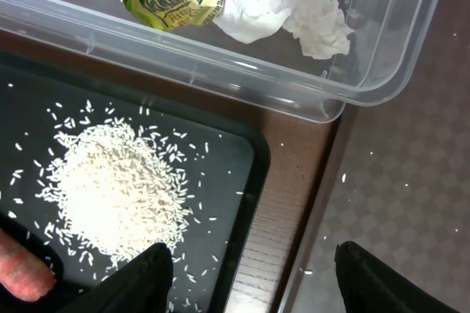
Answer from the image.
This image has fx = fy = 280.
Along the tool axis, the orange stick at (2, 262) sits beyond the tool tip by 0.08 metres.
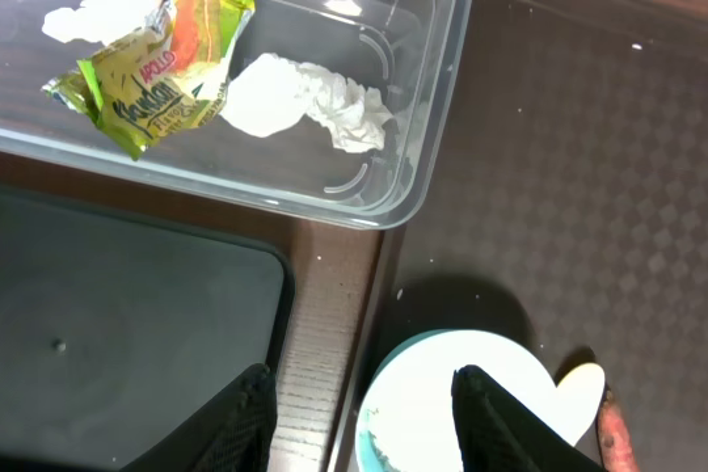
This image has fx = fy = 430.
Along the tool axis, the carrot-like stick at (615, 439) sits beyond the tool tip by 0.13 metres.
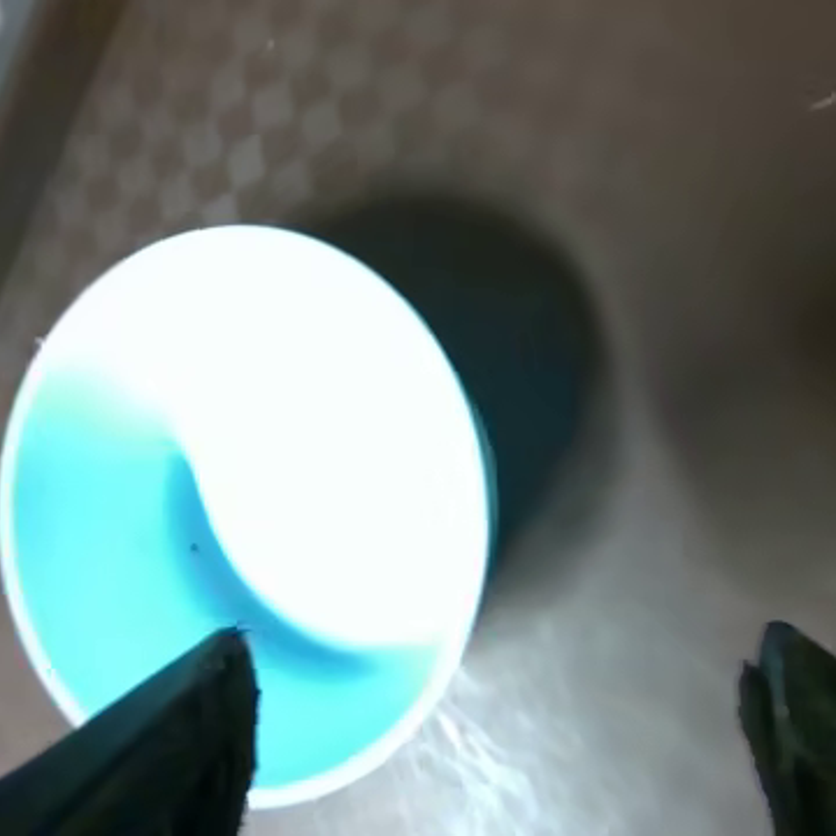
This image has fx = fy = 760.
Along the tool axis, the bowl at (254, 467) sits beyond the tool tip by 0.11 metres.
